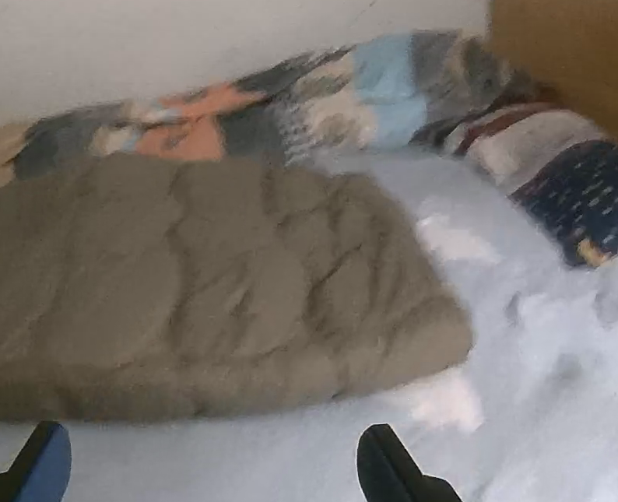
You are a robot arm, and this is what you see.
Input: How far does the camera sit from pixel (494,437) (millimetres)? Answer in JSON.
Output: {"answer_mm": 316}
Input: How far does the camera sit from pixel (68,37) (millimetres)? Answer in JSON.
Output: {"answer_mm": 1166}
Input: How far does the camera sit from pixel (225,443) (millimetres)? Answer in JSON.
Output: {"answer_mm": 308}
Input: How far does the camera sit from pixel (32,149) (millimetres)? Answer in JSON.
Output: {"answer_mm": 843}
